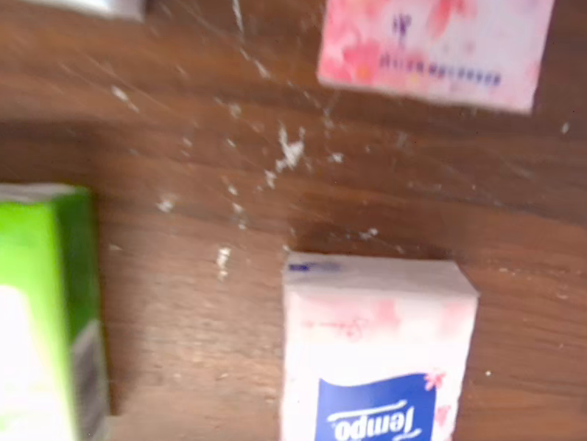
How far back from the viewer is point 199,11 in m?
0.129

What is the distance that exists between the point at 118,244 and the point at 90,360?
0.031 metres

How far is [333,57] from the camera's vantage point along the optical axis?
0.129 m

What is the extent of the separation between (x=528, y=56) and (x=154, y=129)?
10.2cm

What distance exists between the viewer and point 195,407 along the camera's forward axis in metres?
0.158

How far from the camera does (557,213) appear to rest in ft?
0.472

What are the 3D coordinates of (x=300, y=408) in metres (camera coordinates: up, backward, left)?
(-0.046, -0.129, -0.003)

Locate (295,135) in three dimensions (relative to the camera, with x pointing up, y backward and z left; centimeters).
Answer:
(2.2, -13.7, -0.1)

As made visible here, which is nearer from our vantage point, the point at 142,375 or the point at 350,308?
the point at 350,308

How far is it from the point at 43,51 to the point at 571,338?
17.3 centimetres

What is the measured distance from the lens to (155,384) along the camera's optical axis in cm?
15.5

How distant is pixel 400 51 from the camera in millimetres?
128

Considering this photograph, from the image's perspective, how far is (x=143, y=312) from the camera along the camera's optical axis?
149 millimetres

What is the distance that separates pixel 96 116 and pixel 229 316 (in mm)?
64

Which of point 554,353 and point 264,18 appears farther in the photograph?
point 554,353

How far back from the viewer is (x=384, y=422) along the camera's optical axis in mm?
131

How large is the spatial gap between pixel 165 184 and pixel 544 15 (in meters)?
0.110

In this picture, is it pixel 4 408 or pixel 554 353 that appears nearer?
pixel 4 408

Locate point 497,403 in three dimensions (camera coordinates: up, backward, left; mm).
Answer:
(-56, -160, -68)

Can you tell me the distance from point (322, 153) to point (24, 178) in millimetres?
81

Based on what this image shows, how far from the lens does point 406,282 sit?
13.1 cm
